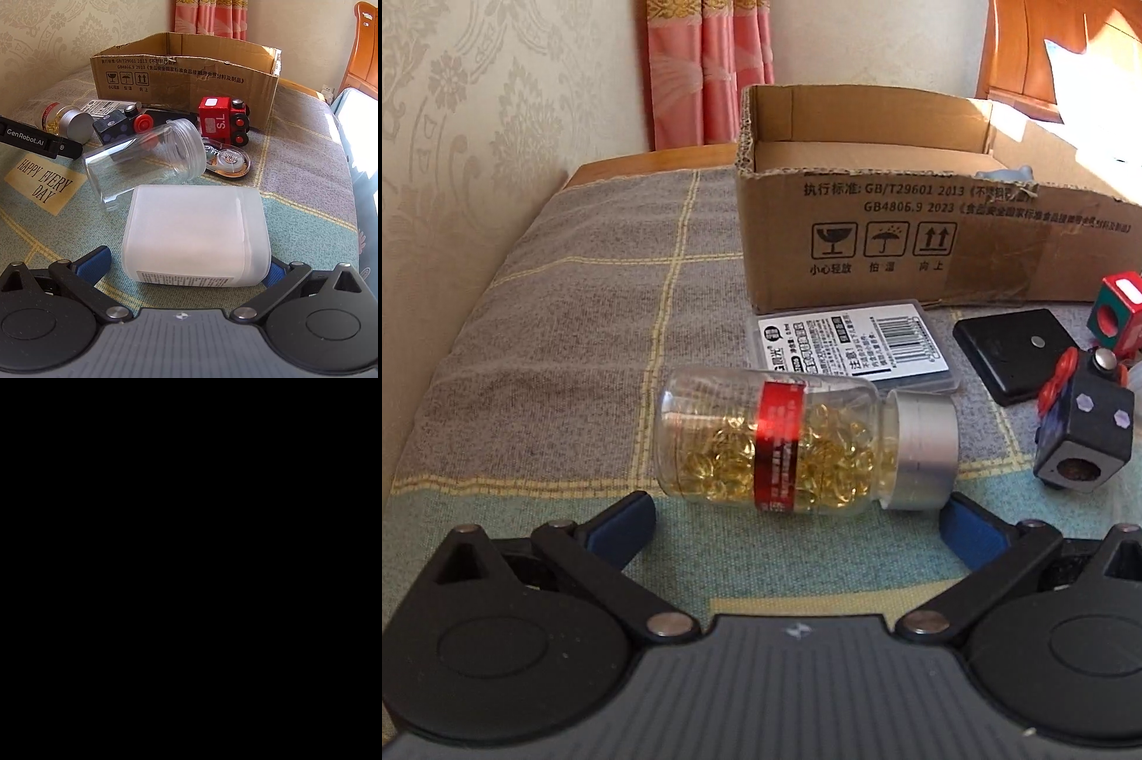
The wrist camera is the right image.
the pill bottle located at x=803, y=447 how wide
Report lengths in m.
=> 0.044
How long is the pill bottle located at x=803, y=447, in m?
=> 0.092
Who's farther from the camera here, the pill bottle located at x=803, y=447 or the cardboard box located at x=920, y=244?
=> cardboard box
